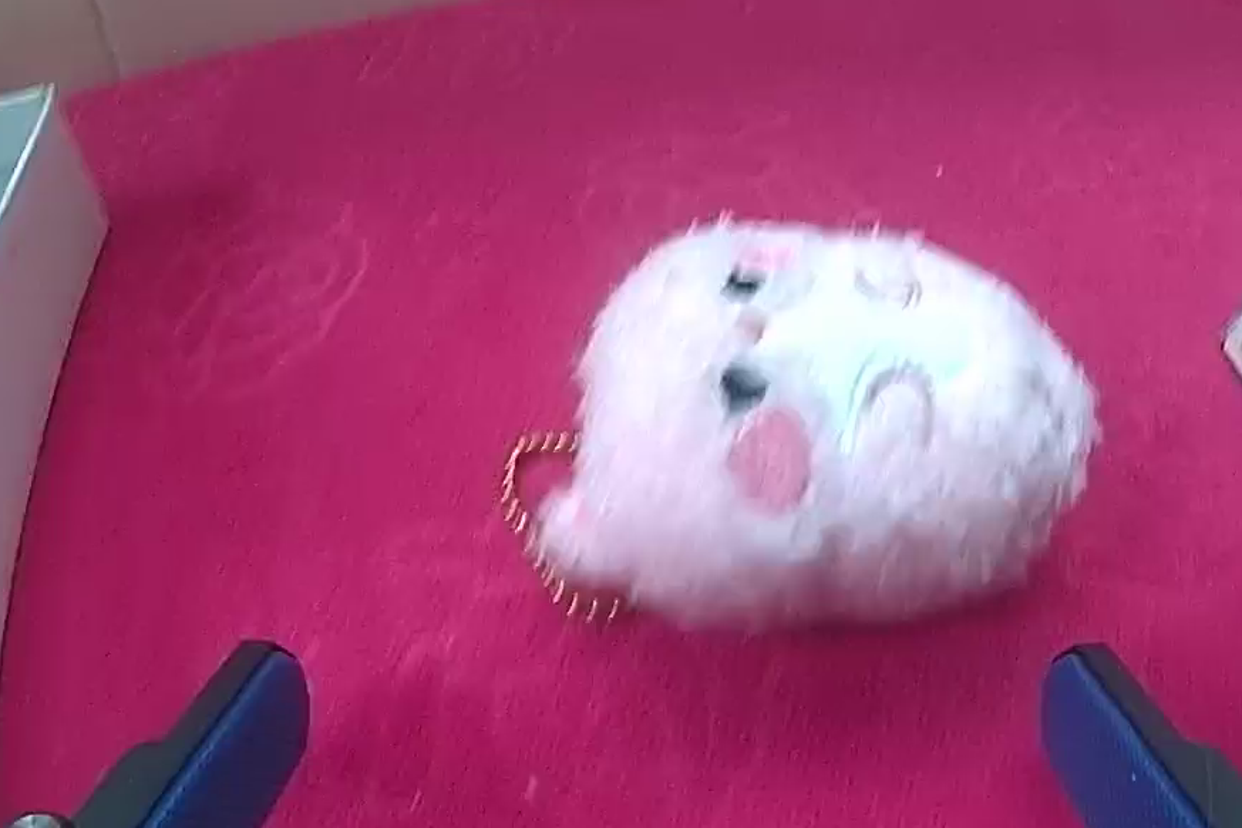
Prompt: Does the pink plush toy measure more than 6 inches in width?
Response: No

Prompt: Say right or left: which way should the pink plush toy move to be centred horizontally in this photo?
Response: Left

